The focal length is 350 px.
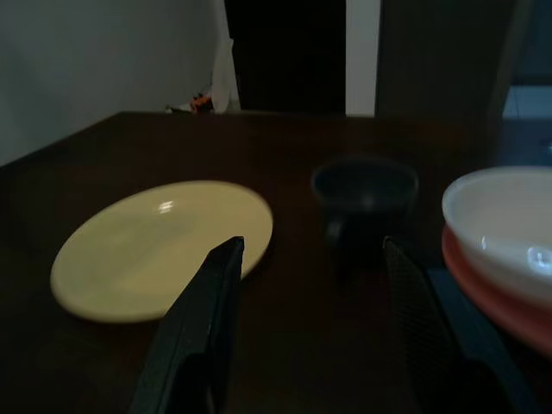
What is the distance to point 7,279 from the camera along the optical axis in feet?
1.02

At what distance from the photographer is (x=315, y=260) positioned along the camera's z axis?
0.931ft

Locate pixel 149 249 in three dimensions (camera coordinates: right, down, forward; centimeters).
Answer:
(-11.7, 4.4, 32.1)

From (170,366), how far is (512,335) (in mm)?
201

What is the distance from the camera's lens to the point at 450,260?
24.4cm

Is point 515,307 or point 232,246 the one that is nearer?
point 232,246

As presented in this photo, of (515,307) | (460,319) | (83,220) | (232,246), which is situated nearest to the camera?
(460,319)

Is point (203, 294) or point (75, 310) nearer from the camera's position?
point (203, 294)

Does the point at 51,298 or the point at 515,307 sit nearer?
the point at 515,307

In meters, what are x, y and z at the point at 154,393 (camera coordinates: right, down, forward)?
(-0.021, 0.033, 0.060)

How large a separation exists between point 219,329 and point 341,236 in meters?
0.20

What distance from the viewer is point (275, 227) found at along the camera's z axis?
335 mm

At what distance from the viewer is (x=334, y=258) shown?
0.28 metres

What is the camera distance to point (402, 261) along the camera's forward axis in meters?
0.09

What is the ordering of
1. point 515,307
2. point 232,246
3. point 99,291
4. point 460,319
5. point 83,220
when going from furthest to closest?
point 83,220 → point 99,291 → point 515,307 → point 232,246 → point 460,319

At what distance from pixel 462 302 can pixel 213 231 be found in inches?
11.04

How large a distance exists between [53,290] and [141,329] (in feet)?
0.29

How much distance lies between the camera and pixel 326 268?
274mm

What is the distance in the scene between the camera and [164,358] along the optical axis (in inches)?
2.51

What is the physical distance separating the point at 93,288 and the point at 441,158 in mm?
396

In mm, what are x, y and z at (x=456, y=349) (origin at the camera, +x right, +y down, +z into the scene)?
(34, 28, 65)

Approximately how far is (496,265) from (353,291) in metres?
0.09

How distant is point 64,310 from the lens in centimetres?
27.1
